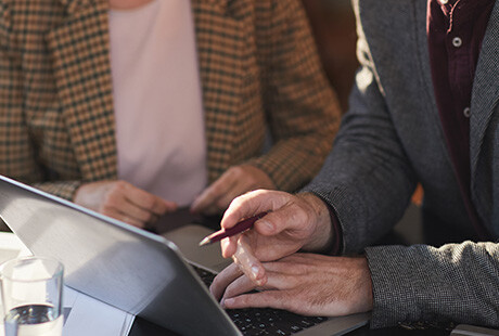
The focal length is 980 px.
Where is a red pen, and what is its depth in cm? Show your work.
Pixel: (232, 230)
Endpoints: (200, 245), (267, 212)
Size in the image = sqrt((267 - 200)^2 + (245 - 212)^2) = 75 px
Physical size: about 8.5 cm
Depth = focal length * physical size / size in the image = 980 * 8.5 / 75 = 111.1 cm
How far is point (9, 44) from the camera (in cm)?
162.5
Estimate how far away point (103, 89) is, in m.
1.644
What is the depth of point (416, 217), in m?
1.488
